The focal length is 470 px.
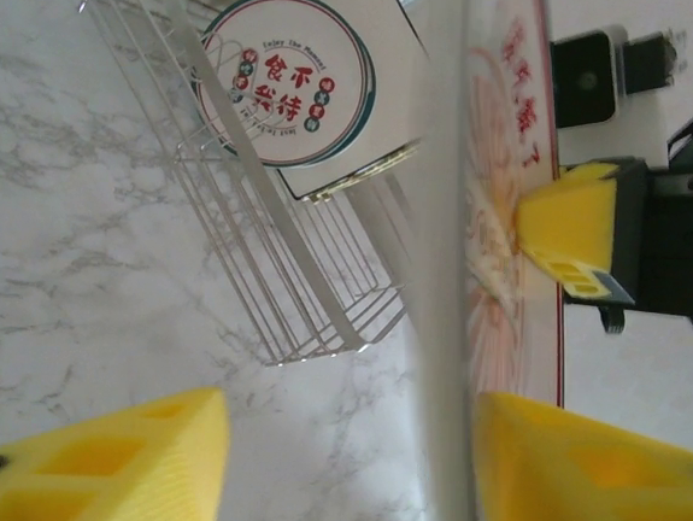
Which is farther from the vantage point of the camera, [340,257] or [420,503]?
[340,257]

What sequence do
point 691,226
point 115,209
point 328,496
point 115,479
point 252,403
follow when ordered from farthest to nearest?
point 328,496 > point 252,403 > point 115,209 > point 691,226 > point 115,479

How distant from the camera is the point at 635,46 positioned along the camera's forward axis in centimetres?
20.9

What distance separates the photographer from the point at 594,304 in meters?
0.207

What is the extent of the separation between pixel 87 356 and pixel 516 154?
0.269m

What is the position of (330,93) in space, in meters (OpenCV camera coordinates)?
(-0.016, -0.175, 0.496)

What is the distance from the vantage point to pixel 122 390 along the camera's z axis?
0.297 m

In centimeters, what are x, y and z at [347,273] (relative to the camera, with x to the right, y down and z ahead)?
(0.2, 1.7, 64.2)

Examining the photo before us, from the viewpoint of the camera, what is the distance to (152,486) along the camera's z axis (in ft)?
0.198

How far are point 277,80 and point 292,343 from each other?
10.75 inches

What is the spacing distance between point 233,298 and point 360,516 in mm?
237

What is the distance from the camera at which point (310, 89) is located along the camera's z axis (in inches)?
19.58

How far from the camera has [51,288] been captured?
0.287m

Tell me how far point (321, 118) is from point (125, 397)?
329 millimetres

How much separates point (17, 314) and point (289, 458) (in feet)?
0.769

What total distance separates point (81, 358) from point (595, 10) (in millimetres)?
739

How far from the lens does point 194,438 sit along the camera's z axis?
7.5 centimetres

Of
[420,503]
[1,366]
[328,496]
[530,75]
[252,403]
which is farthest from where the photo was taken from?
[420,503]

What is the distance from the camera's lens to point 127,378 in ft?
0.995

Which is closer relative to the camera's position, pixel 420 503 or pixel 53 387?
pixel 53 387

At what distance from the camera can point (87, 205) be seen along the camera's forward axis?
13.26 inches

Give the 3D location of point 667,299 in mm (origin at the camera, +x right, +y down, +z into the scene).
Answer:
(135, 17, 197)

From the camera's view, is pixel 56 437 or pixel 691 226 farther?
pixel 691 226
